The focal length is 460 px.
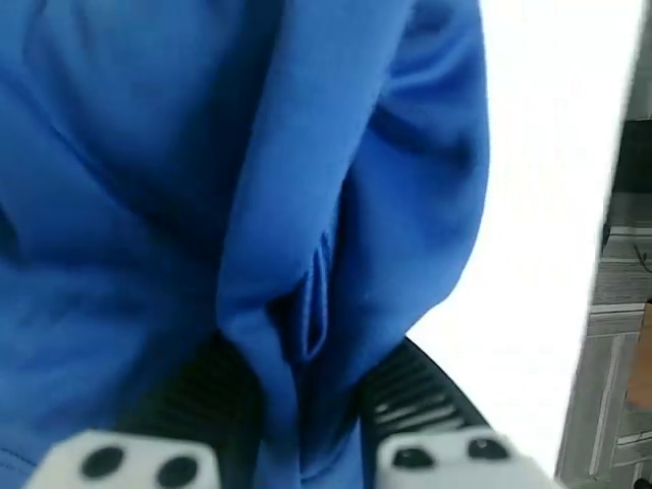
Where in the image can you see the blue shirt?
[153, 153]

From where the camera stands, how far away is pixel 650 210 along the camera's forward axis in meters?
1.292

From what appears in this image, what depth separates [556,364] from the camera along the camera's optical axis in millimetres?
279

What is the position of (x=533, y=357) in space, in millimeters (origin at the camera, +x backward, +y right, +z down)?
(-271, 124, 70)

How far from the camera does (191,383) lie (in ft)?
0.317

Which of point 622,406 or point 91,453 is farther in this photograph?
point 622,406

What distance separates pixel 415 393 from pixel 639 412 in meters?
1.804

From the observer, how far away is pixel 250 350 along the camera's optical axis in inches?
4.25

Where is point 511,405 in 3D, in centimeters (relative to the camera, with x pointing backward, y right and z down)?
(-27.4, 11.3, 9.9)

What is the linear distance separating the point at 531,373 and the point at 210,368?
0.232m

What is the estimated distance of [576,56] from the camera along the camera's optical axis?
0.236 meters

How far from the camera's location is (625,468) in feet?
5.073

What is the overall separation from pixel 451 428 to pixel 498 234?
178 mm

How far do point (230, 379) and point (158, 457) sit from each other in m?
0.027

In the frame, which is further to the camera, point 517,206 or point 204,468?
point 517,206

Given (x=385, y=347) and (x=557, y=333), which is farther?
(x=557, y=333)

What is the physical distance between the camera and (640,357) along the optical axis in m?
1.423

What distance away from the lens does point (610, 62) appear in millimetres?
244
